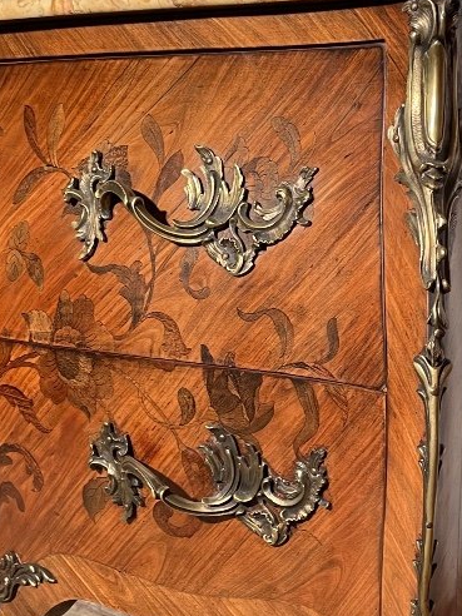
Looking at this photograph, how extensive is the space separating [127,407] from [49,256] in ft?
0.53

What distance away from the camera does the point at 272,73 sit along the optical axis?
3.00 feet

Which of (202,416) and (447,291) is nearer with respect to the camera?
(447,291)

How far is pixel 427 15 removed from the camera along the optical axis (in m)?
0.79

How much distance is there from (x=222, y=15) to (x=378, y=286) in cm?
25

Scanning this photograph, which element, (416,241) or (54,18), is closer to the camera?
(416,241)

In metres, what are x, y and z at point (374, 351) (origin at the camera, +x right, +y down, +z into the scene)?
(0.11, 0.03, 0.87)

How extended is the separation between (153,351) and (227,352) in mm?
82

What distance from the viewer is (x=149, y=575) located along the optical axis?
1.06 metres

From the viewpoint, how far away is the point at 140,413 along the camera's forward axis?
1.03 m

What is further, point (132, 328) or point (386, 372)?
point (132, 328)

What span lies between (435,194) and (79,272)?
380 mm

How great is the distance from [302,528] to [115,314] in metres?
0.25

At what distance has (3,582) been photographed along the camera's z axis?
4.00ft

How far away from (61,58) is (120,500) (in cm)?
40

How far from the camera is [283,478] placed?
37.3 inches

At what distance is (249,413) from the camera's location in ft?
3.14

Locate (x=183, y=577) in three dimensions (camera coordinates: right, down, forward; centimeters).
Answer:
(-4, 25, 104)

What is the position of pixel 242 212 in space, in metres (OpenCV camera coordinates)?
(0.01, -0.08, 0.94)

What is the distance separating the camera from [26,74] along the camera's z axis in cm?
110

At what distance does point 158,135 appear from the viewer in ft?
3.26
